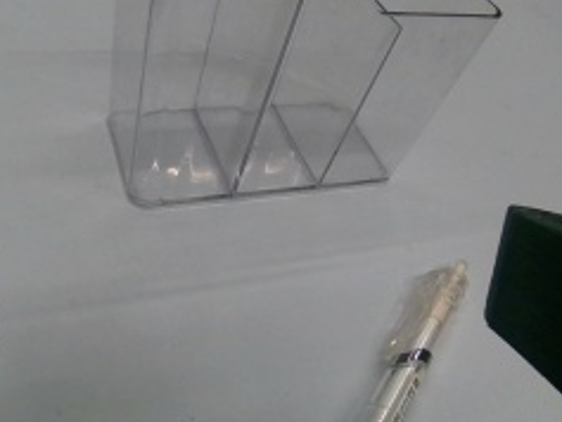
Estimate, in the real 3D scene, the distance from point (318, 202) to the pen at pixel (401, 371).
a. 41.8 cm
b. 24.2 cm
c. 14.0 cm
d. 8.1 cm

d

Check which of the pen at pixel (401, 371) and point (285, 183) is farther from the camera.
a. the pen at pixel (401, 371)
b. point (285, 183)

b

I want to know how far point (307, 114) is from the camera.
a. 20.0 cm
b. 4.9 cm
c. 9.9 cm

a

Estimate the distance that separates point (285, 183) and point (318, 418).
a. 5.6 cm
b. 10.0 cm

b

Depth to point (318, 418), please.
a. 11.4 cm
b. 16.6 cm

b

